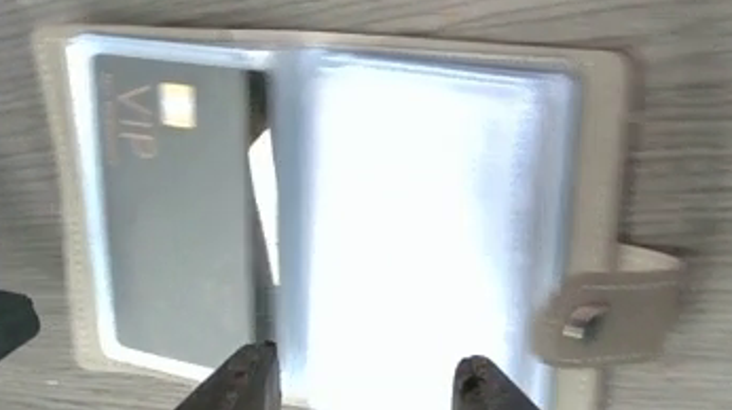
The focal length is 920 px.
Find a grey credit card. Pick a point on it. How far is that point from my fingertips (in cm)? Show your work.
Where the fingertips would meet: at (361, 376), depth ≈ 14.9 cm
Grey credit card: at (176, 115), depth ≈ 24.2 cm
Forward = object depth - fingertip depth = 24.2 - 14.9 = 9.3 cm
Right of the fingertips ≈ -5.1 cm
Down from the fingertips ≈ -5.8 cm
Straight-line distance = √(forward² + right² + down²) = √(9.3² + (-5.1)² + (-5.8)²) = 12.1 cm
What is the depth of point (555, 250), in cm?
20.8
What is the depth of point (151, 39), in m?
0.246
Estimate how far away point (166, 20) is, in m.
0.248
